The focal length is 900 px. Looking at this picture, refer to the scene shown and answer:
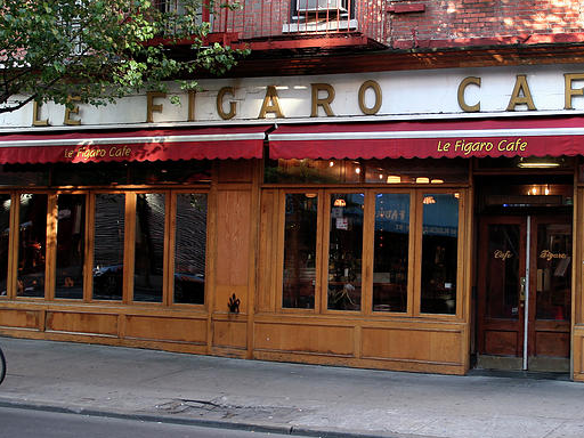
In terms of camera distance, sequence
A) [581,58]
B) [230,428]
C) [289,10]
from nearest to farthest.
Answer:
[230,428]
[581,58]
[289,10]

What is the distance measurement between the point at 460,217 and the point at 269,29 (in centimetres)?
436

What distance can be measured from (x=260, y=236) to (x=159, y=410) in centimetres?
428

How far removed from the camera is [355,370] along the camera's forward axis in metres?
13.8

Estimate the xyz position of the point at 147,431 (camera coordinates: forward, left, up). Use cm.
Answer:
(1001, 154, -228)

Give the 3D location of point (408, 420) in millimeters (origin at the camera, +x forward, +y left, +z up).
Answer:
(10256, -1327, -2278)

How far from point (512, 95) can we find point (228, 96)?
4752mm

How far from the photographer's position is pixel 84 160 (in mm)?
14999

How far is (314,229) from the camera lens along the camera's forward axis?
14377 millimetres

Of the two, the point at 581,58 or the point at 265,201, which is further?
the point at 265,201

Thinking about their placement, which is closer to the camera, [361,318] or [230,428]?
[230,428]

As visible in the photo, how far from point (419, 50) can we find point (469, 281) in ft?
11.5

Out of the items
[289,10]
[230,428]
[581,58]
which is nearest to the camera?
[230,428]

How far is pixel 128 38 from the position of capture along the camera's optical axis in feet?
43.3

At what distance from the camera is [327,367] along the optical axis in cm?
1402

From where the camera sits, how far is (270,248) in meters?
14.6

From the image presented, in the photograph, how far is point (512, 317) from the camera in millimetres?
13548

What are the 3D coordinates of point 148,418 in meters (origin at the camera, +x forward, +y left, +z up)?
(10.79, 1.64, -2.30)

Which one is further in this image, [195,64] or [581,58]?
[195,64]

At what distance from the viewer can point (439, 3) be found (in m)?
13.5

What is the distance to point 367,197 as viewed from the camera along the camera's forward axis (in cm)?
1397

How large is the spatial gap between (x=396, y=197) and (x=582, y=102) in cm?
316

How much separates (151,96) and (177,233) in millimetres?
2351
